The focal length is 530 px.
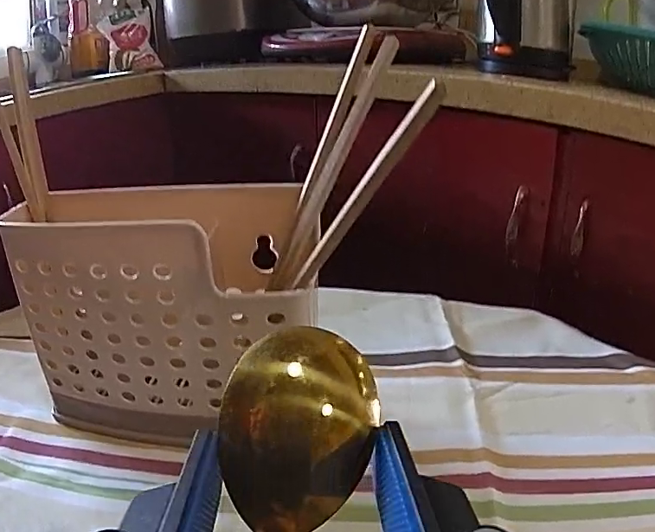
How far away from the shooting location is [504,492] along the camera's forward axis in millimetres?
266

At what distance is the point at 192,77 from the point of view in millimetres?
879

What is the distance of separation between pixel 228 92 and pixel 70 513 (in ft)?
2.418

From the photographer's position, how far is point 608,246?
1.829 ft

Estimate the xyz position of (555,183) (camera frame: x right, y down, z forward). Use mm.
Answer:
(264, -99, 572)

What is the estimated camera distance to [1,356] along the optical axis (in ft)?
1.256

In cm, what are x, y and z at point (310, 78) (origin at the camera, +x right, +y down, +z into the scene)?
(-2.2, -27.1, 73.0)

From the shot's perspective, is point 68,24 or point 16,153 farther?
point 68,24

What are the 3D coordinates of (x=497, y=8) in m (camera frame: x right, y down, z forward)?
(0.245, -0.371, 0.668)

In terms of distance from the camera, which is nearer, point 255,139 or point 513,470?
point 513,470

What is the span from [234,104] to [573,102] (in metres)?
0.544

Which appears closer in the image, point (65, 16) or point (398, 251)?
point (398, 251)

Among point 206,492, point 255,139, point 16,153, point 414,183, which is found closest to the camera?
point 206,492

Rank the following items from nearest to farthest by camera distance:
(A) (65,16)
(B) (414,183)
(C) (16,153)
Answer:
1. (C) (16,153)
2. (B) (414,183)
3. (A) (65,16)

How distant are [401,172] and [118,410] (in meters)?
0.501

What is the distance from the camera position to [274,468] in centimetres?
10.7

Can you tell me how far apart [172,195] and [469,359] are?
0.834 feet

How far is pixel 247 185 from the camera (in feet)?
0.983

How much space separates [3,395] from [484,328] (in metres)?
0.407

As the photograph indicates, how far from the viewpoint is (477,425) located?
12.42 inches

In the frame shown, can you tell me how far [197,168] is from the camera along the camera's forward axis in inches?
37.80

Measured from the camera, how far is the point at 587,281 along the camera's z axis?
0.586 meters

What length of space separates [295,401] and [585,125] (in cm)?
53.2
